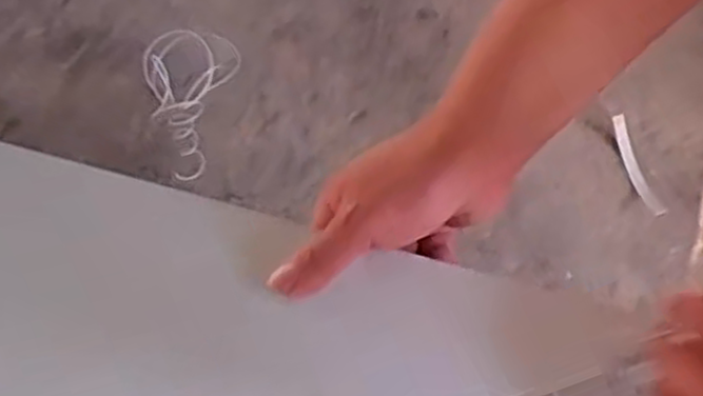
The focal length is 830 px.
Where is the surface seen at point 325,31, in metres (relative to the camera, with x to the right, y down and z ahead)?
(-0.055, -0.351, 1.743)

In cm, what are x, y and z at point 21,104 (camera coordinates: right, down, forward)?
(-63.6, -18.0, 161.3)

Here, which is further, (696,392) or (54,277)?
(54,277)

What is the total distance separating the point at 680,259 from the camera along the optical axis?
4.599 feet

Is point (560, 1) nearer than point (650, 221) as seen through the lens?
Yes

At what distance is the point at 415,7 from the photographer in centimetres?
180.0

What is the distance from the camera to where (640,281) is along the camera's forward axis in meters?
1.387

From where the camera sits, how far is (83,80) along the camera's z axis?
166.5 cm

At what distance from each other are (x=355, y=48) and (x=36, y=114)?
0.645 meters

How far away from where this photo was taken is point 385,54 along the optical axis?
1722 mm

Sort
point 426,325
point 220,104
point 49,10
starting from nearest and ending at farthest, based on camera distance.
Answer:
point 426,325 → point 220,104 → point 49,10

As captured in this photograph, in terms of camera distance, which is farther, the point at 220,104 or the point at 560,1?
the point at 220,104

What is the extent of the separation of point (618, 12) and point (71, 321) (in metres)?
0.396

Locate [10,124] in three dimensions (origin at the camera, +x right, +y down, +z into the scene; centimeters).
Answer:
(-64.5, -13.8, 158.0)

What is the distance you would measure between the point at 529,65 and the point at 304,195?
1.157m

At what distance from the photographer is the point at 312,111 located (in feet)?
5.379

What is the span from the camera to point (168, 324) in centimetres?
55.3

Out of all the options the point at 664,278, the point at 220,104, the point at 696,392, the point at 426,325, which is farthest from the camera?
the point at 220,104

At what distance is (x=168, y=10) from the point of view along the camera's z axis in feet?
5.777

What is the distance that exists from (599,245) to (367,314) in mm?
1046

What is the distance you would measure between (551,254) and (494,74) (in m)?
1.042

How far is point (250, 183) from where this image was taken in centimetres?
155.7

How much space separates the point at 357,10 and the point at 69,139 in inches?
26.16
